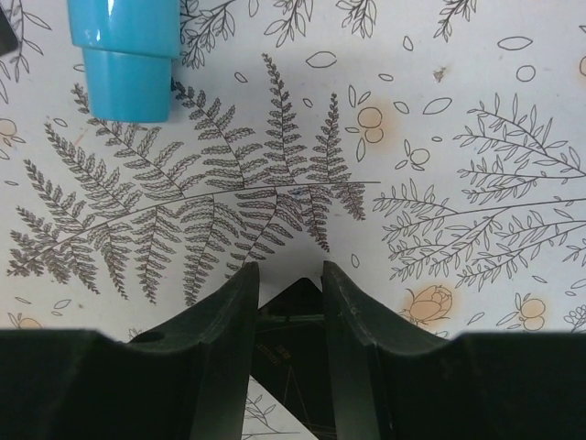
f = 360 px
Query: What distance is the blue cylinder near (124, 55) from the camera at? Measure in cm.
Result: I'd estimate 10.3 cm.
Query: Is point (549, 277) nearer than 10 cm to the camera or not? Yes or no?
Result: no
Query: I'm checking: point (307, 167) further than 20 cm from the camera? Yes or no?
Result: no
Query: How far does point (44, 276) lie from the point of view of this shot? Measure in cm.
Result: Point (44, 276) sits about 15.7 cm away.
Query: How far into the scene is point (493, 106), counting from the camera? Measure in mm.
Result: Estimated at 129 mm.
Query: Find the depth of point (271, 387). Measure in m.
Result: Depth: 0.172 m.
